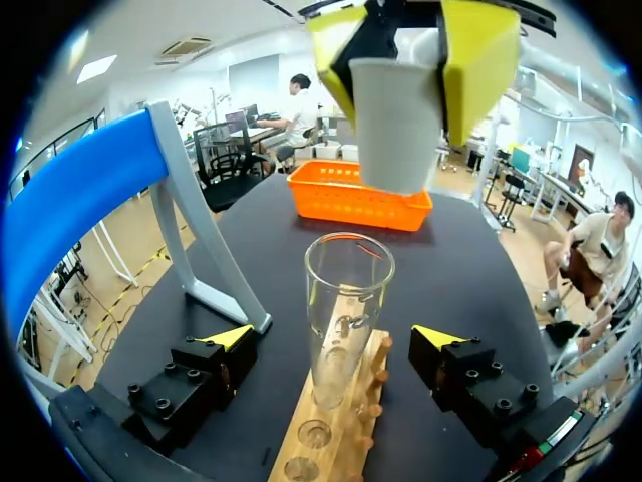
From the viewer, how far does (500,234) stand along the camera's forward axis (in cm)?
180.2

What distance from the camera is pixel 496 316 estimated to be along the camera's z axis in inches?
9.88

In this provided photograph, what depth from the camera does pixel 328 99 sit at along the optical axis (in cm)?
385.0

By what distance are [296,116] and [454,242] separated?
223.7 centimetres

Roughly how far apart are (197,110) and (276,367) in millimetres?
2833

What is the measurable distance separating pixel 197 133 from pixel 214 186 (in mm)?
447

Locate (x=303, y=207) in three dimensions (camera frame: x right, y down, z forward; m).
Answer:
(-0.056, -0.088, 0.428)

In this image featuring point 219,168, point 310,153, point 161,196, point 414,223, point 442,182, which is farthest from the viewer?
point 310,153

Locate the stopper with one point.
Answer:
(395, 125)

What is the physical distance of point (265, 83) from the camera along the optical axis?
13.237ft

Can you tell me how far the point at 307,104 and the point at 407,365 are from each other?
98.43 inches

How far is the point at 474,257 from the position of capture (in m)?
0.361

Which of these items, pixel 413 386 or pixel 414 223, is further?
pixel 414 223

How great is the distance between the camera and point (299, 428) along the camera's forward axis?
141 mm

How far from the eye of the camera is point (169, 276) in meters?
0.303

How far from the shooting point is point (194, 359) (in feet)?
0.201

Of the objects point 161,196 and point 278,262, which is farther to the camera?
point 278,262

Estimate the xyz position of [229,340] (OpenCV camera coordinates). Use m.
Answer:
(-0.047, 0.042, 0.084)
